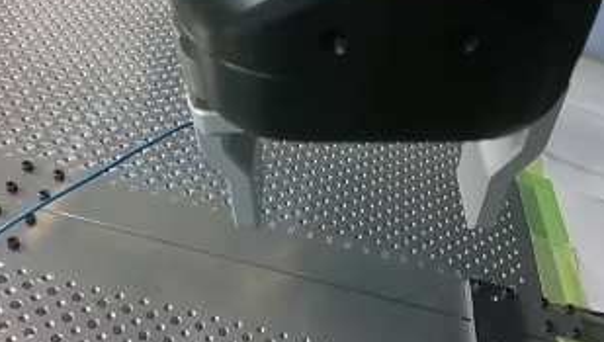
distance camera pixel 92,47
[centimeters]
74.0

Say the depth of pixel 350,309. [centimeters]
53.9

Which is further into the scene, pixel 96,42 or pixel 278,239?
pixel 96,42

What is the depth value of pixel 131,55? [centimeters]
74.9

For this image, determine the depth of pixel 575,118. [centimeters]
93.6

